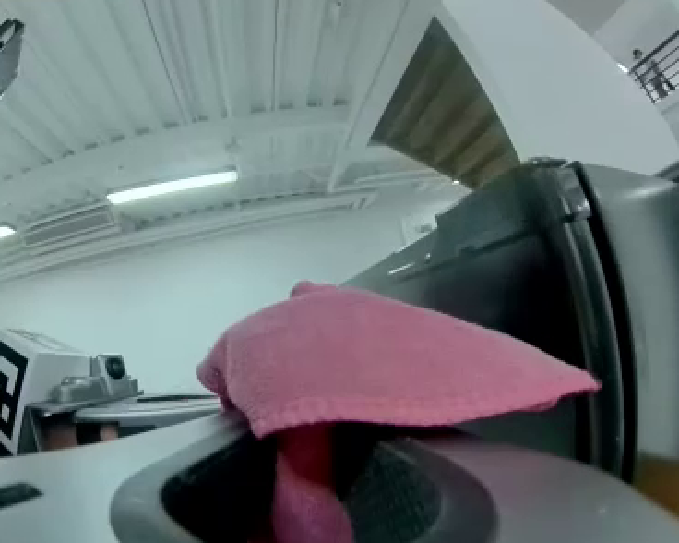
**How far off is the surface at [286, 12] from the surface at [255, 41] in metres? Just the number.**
0.28

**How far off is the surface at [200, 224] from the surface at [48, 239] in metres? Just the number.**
1.82

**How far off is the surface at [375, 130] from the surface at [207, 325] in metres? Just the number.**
2.81

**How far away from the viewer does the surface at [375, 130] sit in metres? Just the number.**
2.48

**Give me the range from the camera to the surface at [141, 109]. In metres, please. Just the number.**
1.59

